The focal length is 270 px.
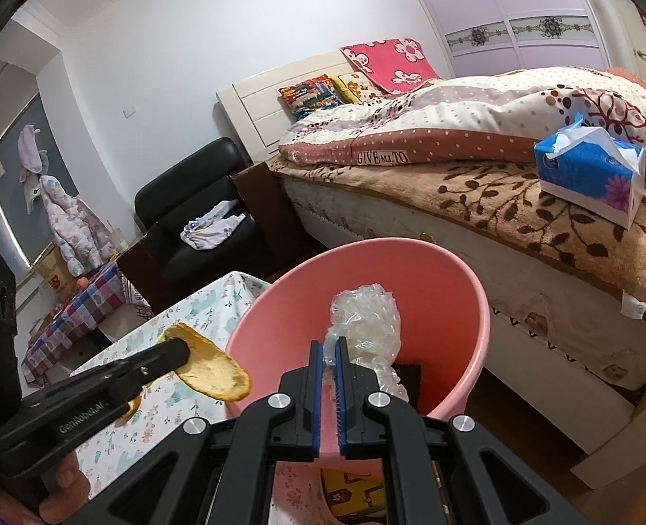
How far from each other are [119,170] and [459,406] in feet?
7.142

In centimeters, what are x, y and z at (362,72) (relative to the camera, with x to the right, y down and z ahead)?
(28.9, -144.8, 170.5)

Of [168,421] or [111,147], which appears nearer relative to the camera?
[168,421]

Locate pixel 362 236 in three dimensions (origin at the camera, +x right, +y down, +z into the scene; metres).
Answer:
(0.113, -0.076, 0.785)

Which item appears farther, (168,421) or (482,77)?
(482,77)

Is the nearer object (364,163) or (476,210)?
(476,210)

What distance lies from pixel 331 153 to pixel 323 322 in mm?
606

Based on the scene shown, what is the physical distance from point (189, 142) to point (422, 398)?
1.987 metres

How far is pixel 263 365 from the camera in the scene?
0.843ft

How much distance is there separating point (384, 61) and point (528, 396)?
235.4 centimetres

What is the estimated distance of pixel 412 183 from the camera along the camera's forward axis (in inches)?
17.89

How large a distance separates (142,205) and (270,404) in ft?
6.287

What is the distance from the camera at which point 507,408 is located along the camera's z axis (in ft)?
1.363

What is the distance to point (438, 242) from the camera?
1.521 ft

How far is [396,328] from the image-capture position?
0.148m

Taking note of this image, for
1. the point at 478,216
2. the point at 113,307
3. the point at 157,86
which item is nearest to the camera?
the point at 478,216

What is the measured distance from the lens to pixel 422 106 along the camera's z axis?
526mm

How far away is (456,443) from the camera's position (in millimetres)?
55

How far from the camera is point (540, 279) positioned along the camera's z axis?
10.60 inches

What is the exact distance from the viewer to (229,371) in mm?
152

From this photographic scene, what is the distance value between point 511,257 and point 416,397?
0.228 m

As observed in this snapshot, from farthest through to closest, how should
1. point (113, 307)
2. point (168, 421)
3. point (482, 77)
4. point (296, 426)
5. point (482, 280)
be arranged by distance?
1. point (113, 307)
2. point (482, 77)
3. point (482, 280)
4. point (168, 421)
5. point (296, 426)

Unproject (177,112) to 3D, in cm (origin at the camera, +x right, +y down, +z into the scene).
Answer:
(-102.1, -106.6, 151.7)
